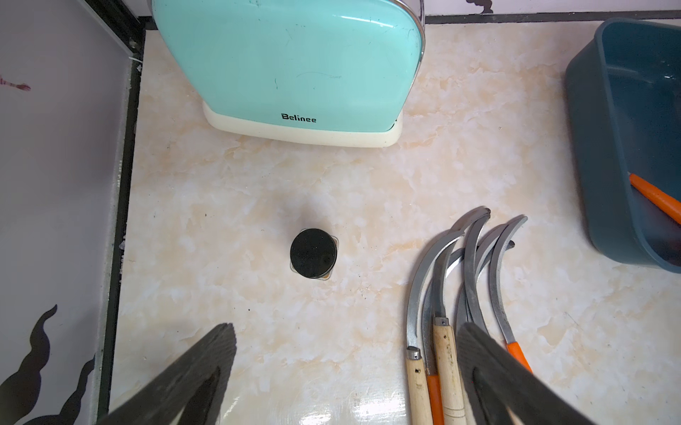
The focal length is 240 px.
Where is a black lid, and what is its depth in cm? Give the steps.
Position in the image: (313, 247)
Opposite edges: (292, 244), (334, 262)
Size in pixels = √((334 − 292)² + (262 − 244)²) = 46 px
Real size ≈ 4.1 cm
Depth = focal length × real size / size in pixels = 240 × 4.1 / 46 = 21.4 cm
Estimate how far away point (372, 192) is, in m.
0.341
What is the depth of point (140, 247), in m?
0.299
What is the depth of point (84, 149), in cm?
31.4
